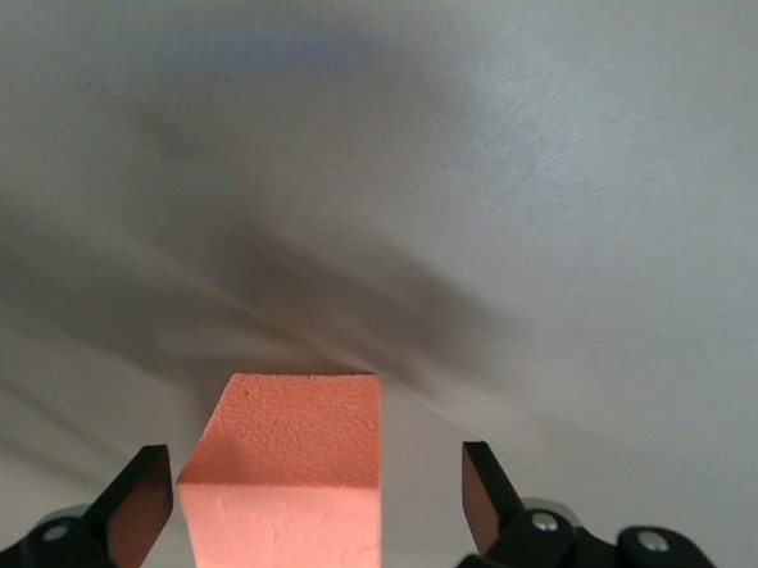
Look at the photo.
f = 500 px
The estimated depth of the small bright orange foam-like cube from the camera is 13cm.
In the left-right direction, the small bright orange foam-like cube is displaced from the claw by 1cm to the left.
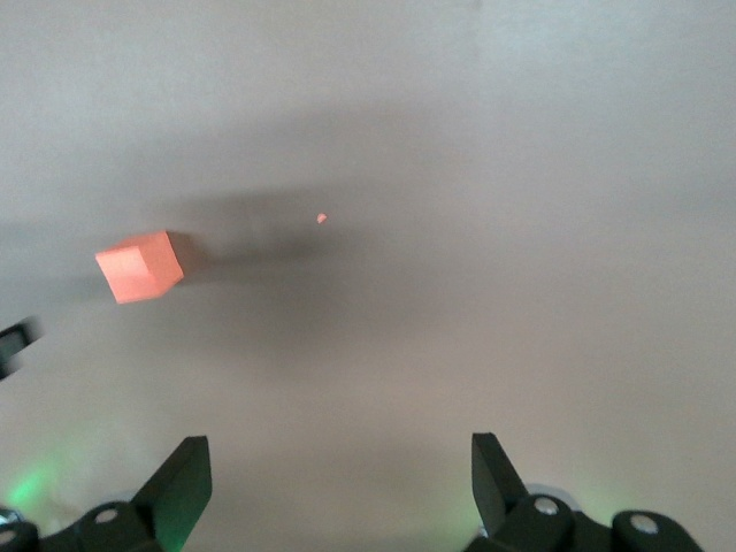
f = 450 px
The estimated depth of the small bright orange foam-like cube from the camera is 49cm.
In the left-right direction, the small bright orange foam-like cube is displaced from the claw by 24cm to the left.
